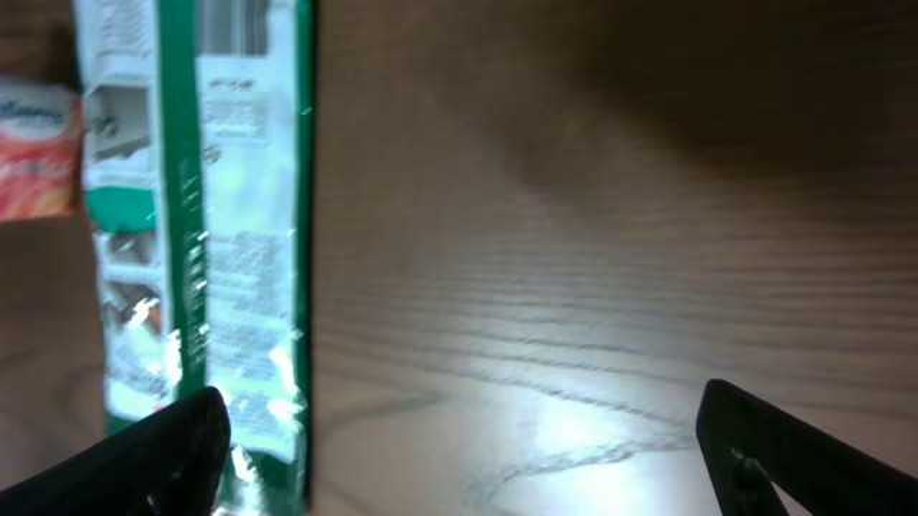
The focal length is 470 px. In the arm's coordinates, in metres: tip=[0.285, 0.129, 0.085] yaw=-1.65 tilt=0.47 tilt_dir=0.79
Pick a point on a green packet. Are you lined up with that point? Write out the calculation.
Green packet: pixel (195, 65)
Where the gripper would land: (544, 315)
Error right in the image: about -0.156 m
Error up in the image: about 0.105 m
Image right, in the arm's axes = (cos(yaw), sin(yaw)) = (cos(-1.65), sin(-1.65)) = (-0.079, -0.997)
Image up, in the arm's axes = (-sin(yaw), cos(yaw)) = (0.997, -0.079)
Move = error right * image right + error up * image up = -0.156 * (-0.079, -0.997) + 0.105 * (0.997, -0.079) = (0.117, 0.147) m
Target = tip + move = (0.285, 0.129) + (0.117, 0.147) = (0.402, 0.276) m
Length of the move = sqrt(0.117^2 + 0.147^2) = 0.188 m
Lined up (within 0.02 m)? 0.188 >= 0.02, so no
